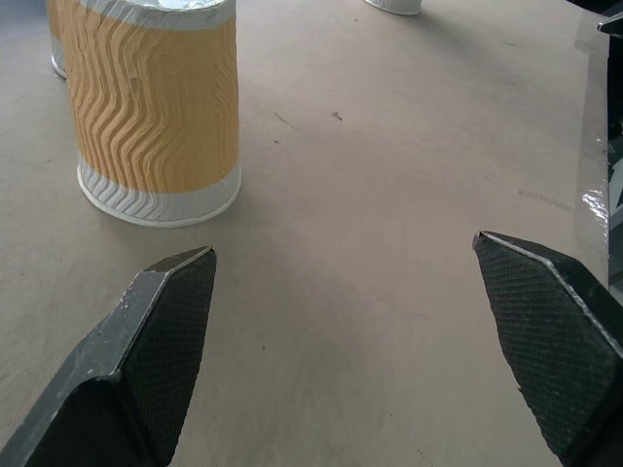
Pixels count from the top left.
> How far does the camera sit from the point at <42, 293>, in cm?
Around 13.4 cm.
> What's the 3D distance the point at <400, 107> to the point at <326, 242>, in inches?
They're about 5.7 in apart.
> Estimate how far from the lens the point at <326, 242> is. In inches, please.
Around 7.1 in.
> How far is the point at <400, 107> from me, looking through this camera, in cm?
It's about 27.5 cm away.
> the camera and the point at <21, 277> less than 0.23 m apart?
yep
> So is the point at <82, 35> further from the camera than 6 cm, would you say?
yep
